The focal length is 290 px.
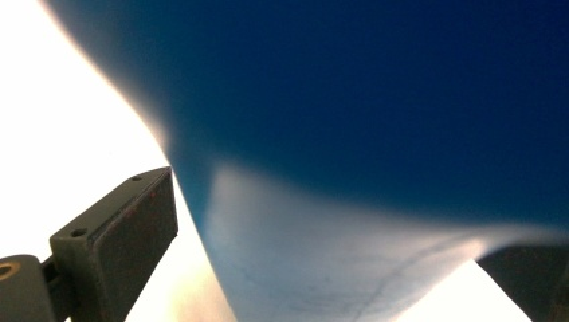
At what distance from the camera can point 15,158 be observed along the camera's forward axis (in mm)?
190

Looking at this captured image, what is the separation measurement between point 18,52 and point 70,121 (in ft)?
0.356

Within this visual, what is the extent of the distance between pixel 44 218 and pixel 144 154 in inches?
2.53

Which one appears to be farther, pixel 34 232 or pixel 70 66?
pixel 70 66

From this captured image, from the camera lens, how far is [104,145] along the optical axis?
7.82 inches

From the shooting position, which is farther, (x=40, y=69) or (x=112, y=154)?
(x=40, y=69)

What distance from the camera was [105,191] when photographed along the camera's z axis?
17.9 centimetres

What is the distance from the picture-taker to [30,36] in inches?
10.47

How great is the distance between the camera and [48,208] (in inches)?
6.72

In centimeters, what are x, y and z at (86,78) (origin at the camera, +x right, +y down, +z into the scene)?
(-16.2, -6.7, 23.7)

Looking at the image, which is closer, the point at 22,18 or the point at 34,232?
the point at 34,232

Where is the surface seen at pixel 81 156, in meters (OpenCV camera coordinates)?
(-0.135, -0.003, 0.193)

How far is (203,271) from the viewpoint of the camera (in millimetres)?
155

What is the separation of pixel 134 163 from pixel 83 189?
0.108 feet

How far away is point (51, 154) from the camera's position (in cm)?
19.3

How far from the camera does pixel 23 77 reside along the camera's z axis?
235mm

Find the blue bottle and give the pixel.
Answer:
[376, 121]

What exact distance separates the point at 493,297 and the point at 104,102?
283 millimetres
